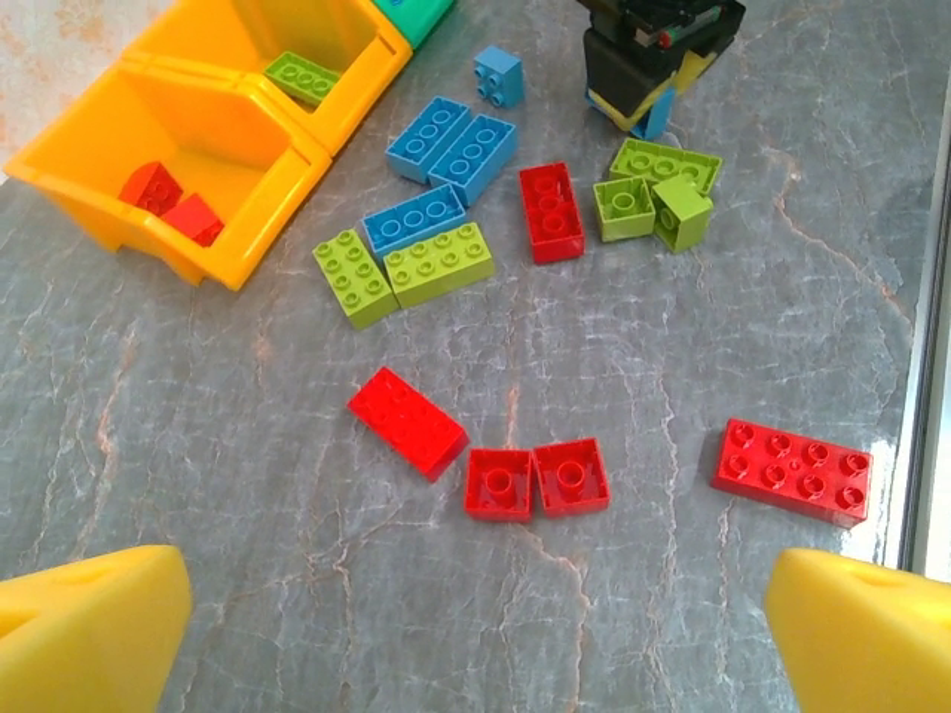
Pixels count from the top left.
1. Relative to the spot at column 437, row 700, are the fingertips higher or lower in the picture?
The fingertips are higher in the picture.
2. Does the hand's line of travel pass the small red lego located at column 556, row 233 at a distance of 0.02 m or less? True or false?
False.
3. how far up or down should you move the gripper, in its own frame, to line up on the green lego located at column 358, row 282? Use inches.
Move 1.8 in down.
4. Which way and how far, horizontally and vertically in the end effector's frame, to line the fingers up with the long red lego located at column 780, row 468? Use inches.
Move 5.6 in right and 3.6 in down.
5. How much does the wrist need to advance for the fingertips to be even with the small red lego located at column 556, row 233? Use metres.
0.285 m.
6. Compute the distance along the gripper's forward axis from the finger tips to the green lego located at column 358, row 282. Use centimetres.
28.1 cm more.
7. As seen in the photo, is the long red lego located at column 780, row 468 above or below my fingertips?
In the photo, the long red lego located at column 780, row 468 is above the fingertips.
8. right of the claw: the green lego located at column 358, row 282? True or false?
False.
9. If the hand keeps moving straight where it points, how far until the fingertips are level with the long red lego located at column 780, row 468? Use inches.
Something like 6.1 in.
